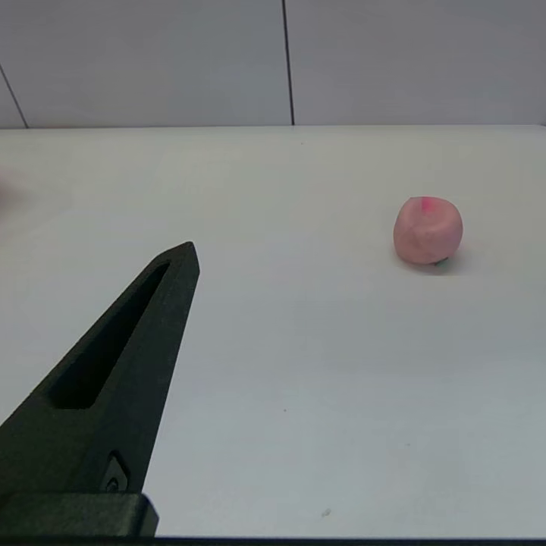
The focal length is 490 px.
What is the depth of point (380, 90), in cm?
64.0
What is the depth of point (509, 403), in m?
0.307
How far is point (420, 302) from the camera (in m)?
0.384
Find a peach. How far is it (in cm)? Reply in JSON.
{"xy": [428, 230], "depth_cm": 39.3}
